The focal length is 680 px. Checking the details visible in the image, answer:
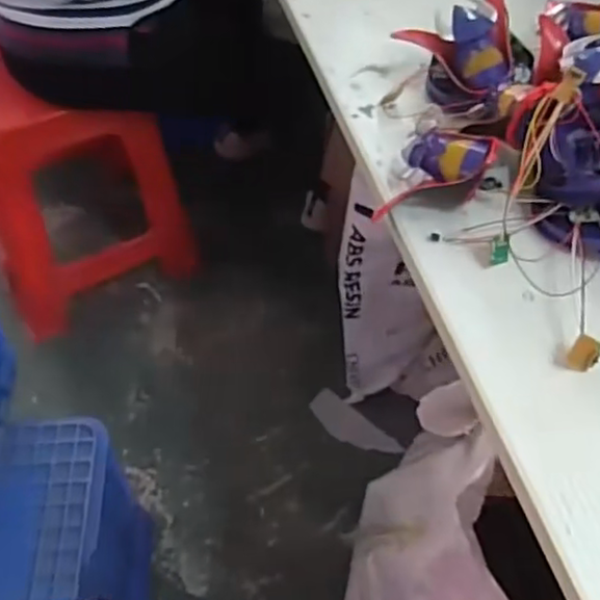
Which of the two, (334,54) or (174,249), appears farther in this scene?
(174,249)

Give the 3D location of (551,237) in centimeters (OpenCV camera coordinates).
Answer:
(21.0, -5.2, 55.8)

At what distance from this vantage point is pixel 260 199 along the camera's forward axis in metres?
1.562

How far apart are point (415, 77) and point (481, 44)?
7.5 cm

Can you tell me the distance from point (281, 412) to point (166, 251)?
0.378 meters

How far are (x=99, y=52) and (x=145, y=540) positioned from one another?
722 mm

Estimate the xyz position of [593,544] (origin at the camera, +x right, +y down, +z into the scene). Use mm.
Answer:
(179, 148, 427)

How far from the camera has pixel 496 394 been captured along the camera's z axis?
18.98 inches

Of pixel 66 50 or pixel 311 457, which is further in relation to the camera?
pixel 311 457

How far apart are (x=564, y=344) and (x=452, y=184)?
0.510 feet

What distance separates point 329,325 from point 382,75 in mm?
628

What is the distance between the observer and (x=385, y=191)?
598 mm

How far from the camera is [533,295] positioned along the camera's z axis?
533 millimetres

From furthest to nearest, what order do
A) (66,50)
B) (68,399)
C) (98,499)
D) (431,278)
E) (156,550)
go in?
(68,399) → (156,550) → (66,50) → (98,499) → (431,278)

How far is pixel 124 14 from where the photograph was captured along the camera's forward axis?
91.7 centimetres

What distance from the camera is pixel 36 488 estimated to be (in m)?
0.808

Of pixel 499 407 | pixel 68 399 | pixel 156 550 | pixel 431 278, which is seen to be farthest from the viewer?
pixel 68 399

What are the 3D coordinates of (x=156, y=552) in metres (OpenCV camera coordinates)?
(-0.222, 0.388, 1.108)

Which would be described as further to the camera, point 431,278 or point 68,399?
point 68,399

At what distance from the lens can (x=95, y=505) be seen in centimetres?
81.2

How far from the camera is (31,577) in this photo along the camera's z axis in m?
0.753

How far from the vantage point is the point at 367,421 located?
48.56 inches

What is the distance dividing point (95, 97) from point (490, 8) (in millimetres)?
643
